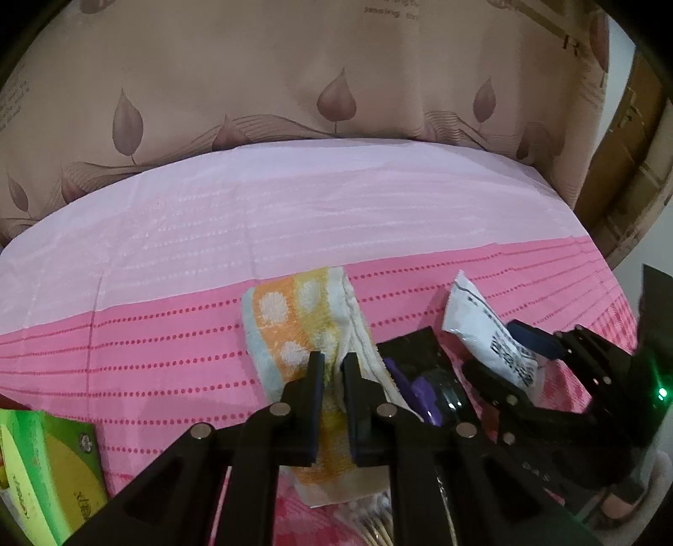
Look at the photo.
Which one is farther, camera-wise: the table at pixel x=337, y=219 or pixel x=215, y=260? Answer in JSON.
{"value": "table at pixel x=337, y=219"}
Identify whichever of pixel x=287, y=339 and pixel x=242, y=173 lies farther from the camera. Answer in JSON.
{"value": "pixel x=242, y=173"}
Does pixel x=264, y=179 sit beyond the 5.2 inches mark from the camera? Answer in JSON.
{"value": true}
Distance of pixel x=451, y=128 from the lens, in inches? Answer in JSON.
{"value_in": 12.8}
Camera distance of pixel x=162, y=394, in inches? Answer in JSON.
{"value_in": 5.3}
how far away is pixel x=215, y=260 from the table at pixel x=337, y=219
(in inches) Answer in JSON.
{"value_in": 4.4}
